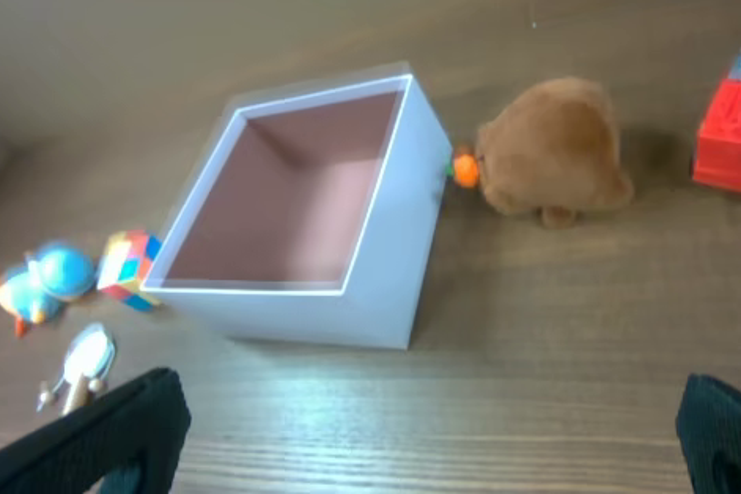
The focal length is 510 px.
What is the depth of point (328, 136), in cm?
48.6
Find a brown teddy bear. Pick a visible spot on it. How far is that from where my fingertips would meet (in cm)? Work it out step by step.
Where the fingertips would meet: pixel (430, 396), depth ≈ 9.5 cm
Brown teddy bear: pixel (541, 162), depth ≈ 32.7 cm
Ahead = object depth - fingertip depth = 32.7 - 9.5 = 23.2 cm
Right of the fingertips ≈ 7.1 cm
Down from the fingertips ≈ -6.4 cm
Distance = √(ahead² + right² + down²) = √(23.2² + 7.1² + (-6.4)²) = 25.1 cm
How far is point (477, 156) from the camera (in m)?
0.381
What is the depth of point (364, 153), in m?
0.497
